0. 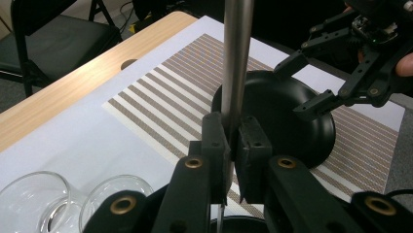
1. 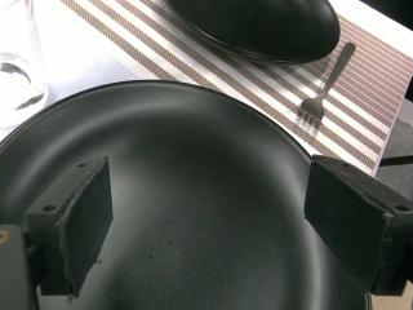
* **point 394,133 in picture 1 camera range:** 1.461 m
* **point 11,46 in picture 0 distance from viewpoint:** 0.798 m
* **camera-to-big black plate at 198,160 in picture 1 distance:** 0.189 m
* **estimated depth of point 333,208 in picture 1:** 0.087 m
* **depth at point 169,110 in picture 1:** 0.193 m
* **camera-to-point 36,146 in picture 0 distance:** 0.328 m
